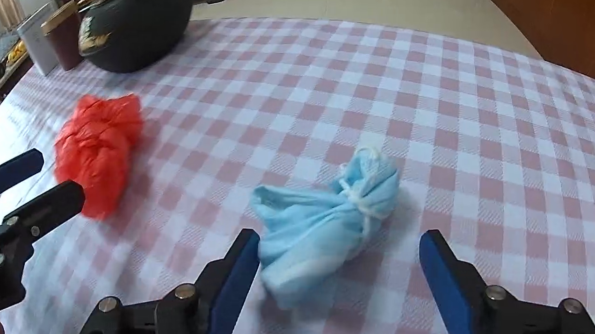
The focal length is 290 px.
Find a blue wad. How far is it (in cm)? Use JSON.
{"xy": [313, 230], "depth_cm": 10.3}
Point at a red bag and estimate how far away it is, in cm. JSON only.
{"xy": [95, 141], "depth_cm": 12.9}
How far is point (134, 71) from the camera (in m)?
0.248
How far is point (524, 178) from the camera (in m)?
0.143
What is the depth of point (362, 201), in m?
0.111
